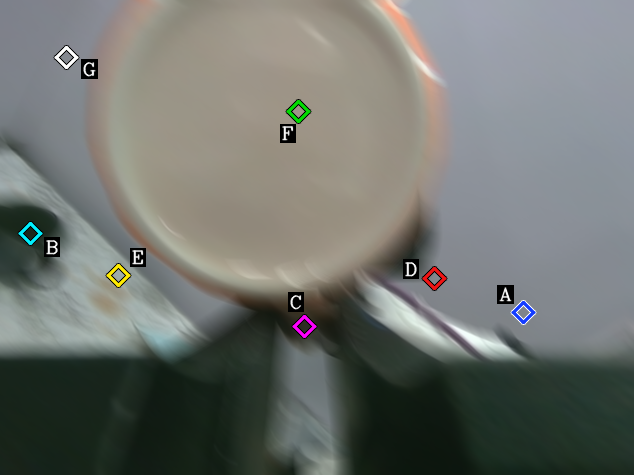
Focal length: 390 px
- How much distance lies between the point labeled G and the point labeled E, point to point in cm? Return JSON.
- {"estimate_cm": 41.1}
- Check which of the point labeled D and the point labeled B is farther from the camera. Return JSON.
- {"estimate": "point labeled D"}
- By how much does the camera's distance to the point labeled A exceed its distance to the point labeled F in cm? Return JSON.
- {"estimate_cm": 58.7}
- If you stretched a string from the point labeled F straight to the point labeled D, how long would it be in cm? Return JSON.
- {"estimate_cm": 65.1}
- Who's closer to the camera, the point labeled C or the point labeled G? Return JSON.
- {"estimate": "point labeled C"}
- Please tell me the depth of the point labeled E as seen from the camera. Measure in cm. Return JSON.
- {"estimate_cm": 70.0}
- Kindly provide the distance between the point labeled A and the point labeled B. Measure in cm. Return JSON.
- {"estimate_cm": 79.2}
